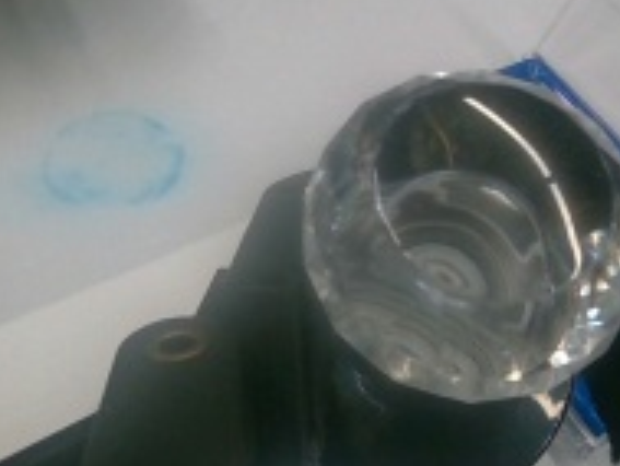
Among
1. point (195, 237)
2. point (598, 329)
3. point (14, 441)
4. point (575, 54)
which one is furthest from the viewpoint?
point (575, 54)

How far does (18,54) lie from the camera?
0.956 ft

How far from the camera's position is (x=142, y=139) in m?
0.27

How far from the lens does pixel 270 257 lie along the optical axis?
0.293ft

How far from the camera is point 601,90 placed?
0.943 feet

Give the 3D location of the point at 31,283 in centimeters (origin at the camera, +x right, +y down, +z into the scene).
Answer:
(-8.7, 1.6, 23.6)

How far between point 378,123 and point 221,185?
17.1 cm

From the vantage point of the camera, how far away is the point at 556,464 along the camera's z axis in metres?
0.20

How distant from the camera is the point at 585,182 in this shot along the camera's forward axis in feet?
0.29

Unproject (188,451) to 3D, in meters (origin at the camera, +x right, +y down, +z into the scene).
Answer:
(-0.010, 0.019, 0.063)

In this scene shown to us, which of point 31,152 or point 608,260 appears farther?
point 31,152

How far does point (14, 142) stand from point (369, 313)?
8.56 inches

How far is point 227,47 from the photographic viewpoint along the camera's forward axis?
298 mm

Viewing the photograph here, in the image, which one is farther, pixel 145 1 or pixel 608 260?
pixel 145 1

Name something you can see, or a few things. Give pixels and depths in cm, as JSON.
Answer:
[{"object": "stamp", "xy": [470, 244], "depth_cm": 8.9}]

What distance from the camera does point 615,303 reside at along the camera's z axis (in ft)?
0.27

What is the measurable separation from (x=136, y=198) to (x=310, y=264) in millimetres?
178

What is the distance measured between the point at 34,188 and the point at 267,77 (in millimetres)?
96
